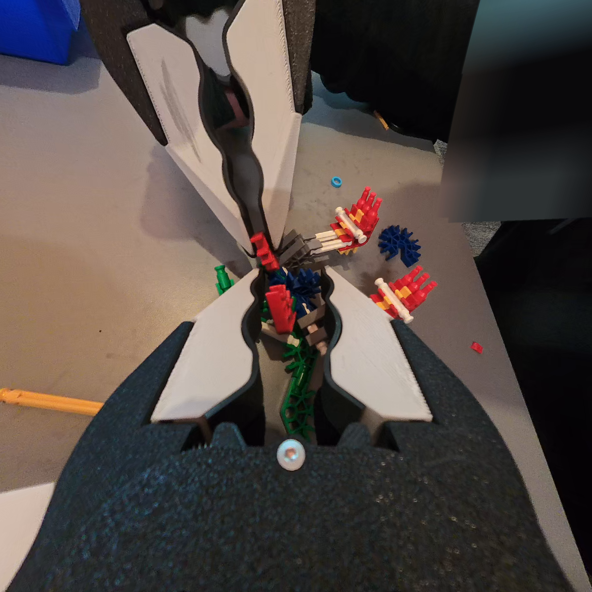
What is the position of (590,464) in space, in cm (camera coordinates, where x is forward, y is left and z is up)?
(19.9, -23.6, -13.5)

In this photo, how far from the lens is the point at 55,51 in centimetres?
17.4

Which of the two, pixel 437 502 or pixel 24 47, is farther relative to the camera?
pixel 24 47

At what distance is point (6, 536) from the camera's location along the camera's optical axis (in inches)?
1.89

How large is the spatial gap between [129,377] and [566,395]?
0.298 meters

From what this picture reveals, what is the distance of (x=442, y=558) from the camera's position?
0.039 metres

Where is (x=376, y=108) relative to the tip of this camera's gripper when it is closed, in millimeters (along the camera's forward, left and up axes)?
(109, -84, 182)

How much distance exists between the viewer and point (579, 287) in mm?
191

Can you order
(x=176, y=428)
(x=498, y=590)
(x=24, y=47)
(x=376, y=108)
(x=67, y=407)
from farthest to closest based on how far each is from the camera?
(x=376, y=108)
(x=24, y=47)
(x=67, y=407)
(x=176, y=428)
(x=498, y=590)

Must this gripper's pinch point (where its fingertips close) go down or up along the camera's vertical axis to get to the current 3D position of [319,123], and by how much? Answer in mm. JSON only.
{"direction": "up", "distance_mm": 151}

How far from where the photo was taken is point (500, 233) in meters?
0.288

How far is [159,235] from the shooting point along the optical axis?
16.3 centimetres

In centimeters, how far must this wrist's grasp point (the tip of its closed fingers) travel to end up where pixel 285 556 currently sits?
12.6

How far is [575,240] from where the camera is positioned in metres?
0.196

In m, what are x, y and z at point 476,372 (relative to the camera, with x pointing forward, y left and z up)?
(0.194, -0.141, -0.060)

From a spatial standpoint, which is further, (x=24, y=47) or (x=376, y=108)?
(x=376, y=108)

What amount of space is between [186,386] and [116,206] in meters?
0.151

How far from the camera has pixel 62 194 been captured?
6.09 inches

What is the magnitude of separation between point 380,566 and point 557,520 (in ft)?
0.795

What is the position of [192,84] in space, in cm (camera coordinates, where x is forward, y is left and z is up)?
(10.8, 4.5, 9.1)

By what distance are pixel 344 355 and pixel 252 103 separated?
11.4 centimetres

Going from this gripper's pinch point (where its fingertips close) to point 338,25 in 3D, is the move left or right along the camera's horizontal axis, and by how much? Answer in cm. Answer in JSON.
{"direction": "right", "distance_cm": 3.3}

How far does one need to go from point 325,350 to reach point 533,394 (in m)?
0.210

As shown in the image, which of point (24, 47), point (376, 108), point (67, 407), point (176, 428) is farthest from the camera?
point (376, 108)

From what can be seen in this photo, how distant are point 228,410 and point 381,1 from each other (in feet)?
0.946

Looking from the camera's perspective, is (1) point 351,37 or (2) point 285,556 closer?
(2) point 285,556

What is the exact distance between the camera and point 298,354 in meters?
0.148
